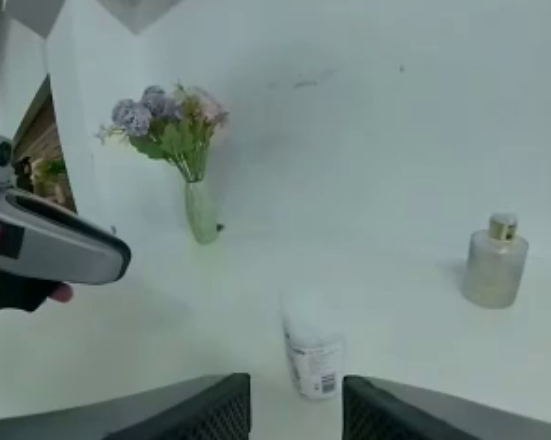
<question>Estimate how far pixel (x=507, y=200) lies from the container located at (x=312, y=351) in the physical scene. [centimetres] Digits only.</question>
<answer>37.7</answer>
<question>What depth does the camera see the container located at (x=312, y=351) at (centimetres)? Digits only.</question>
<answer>18.2</answer>
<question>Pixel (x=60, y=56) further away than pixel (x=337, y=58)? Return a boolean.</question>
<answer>true</answer>
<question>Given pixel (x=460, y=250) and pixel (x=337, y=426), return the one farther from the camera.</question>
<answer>pixel (x=460, y=250)</answer>
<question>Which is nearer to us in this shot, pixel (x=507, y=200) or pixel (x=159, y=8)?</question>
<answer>pixel (x=507, y=200)</answer>
